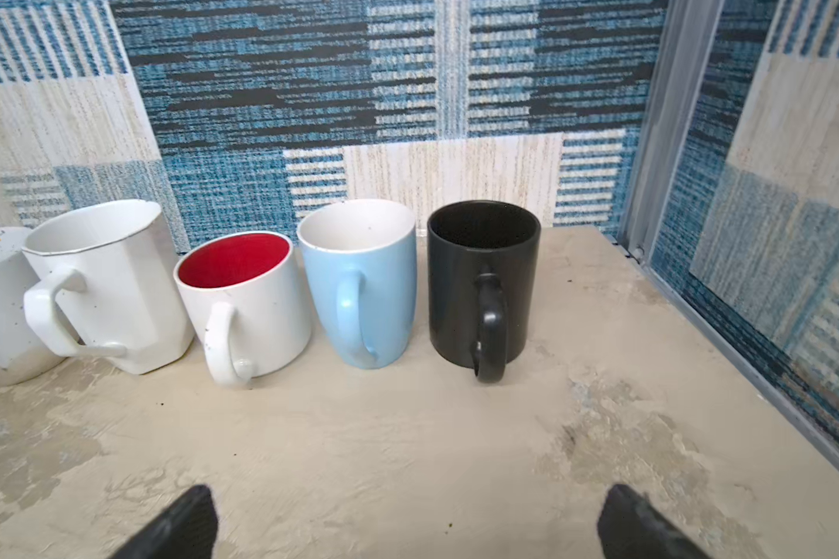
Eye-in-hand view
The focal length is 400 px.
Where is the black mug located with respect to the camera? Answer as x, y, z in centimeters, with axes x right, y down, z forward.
[6.1, -3.8, 32.4]
